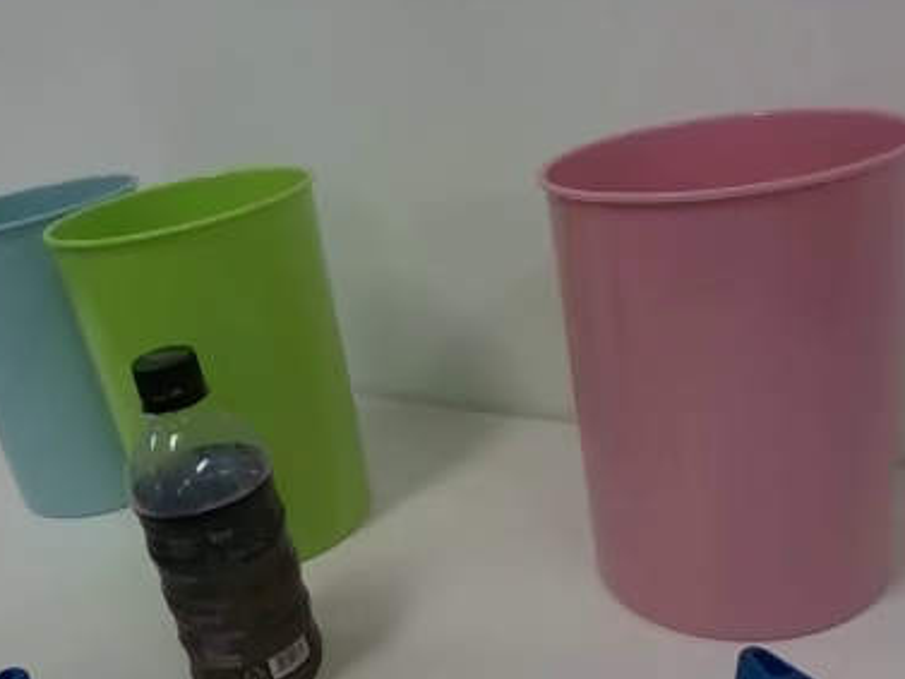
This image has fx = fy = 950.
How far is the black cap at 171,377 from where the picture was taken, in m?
0.414
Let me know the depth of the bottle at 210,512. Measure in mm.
425
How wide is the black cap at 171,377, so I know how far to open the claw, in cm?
2.9
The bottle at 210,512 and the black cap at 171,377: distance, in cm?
6.3
